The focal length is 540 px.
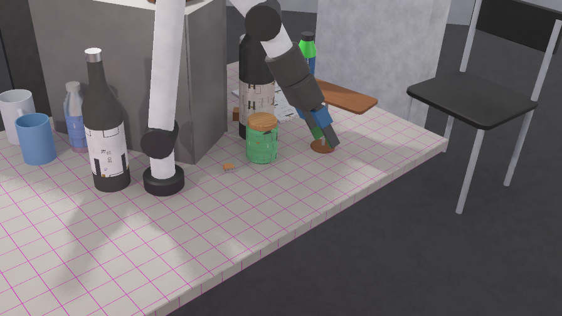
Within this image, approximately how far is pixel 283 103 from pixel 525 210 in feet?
4.958

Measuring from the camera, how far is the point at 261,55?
4.010 ft

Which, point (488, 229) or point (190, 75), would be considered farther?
point (488, 229)

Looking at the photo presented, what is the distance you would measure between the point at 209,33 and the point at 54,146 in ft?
1.462

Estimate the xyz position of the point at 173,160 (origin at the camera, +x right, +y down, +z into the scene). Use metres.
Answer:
(-0.225, 0.005, 1.127)

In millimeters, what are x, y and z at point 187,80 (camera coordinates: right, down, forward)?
(-197, -163, 1129)

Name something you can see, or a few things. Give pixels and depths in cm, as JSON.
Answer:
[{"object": "bottle", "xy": [104, 129], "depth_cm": 105.9}, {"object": "mug", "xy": [36, 138], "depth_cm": 117.9}, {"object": "plug", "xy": [229, 167], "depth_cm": 122.3}]

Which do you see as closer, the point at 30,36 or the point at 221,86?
the point at 221,86

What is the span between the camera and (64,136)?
1.326 metres

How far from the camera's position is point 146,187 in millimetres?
1135

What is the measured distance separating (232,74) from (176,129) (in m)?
0.609

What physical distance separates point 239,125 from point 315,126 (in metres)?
0.286

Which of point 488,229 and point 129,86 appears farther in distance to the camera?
point 488,229

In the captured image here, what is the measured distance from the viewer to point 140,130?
1.243 meters

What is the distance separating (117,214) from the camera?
1080 millimetres

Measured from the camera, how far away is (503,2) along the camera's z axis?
236.2 cm

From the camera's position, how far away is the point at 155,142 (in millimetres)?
1068

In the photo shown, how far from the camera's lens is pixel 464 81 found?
2.522m
